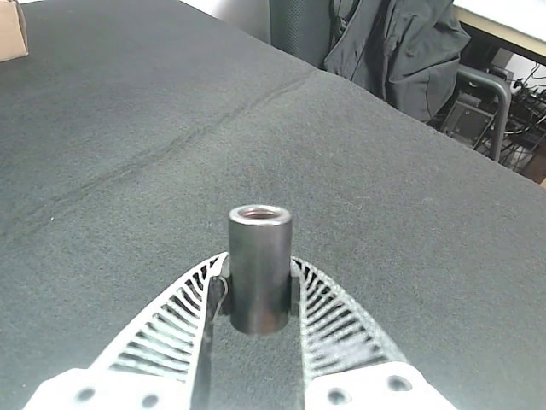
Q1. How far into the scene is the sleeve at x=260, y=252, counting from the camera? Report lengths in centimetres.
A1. Around 11.5 cm.

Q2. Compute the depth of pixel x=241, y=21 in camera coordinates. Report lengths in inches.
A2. Around 27.4 in.

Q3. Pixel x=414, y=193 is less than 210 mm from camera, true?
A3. Nope.

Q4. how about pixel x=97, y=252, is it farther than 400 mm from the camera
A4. Nope.

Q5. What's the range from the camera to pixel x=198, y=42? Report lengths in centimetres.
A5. Around 48.4 cm.

